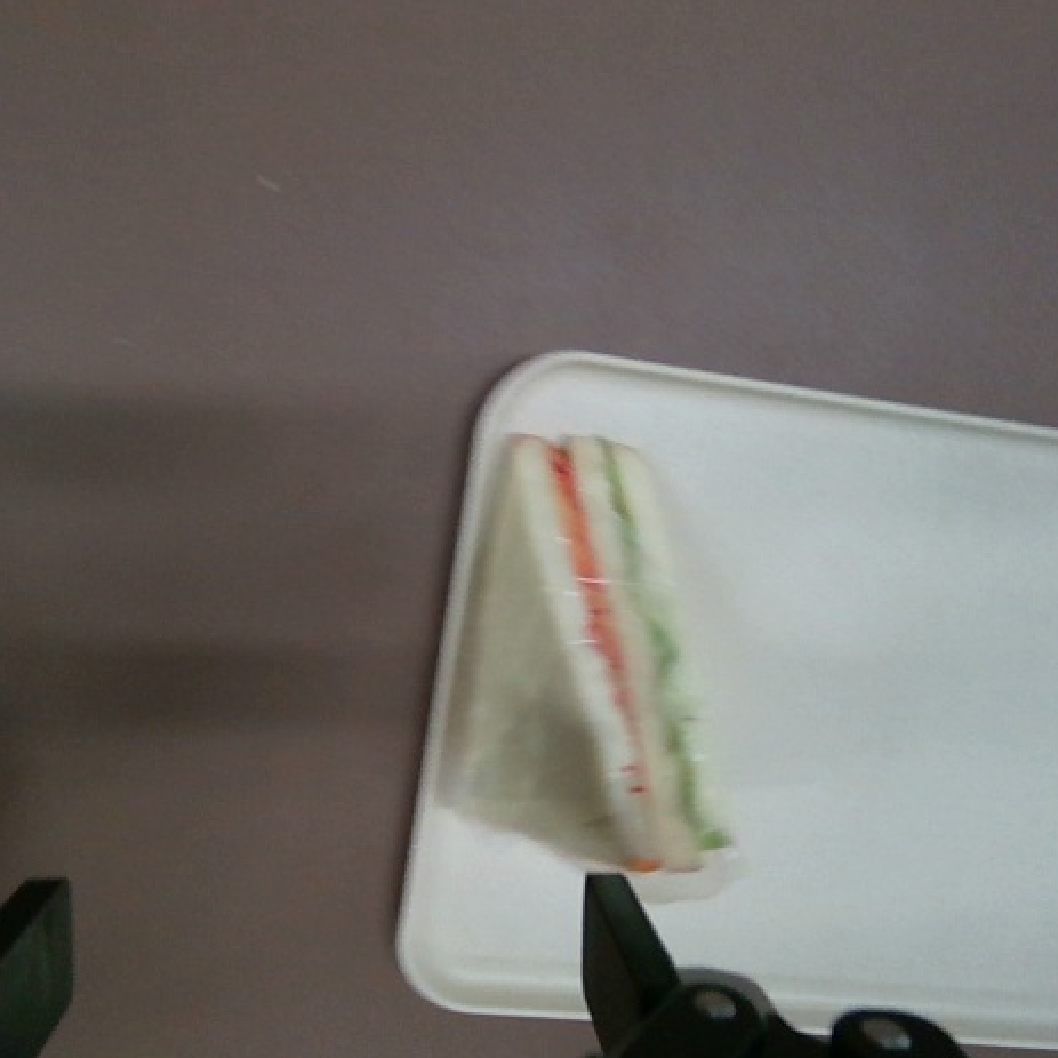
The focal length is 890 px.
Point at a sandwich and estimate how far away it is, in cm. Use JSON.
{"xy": [597, 668], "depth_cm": 28.3}
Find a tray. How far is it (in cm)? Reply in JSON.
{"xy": [951, 668], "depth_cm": 36.4}
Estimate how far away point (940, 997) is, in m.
0.396
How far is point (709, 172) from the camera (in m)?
0.317
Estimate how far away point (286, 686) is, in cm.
34.0
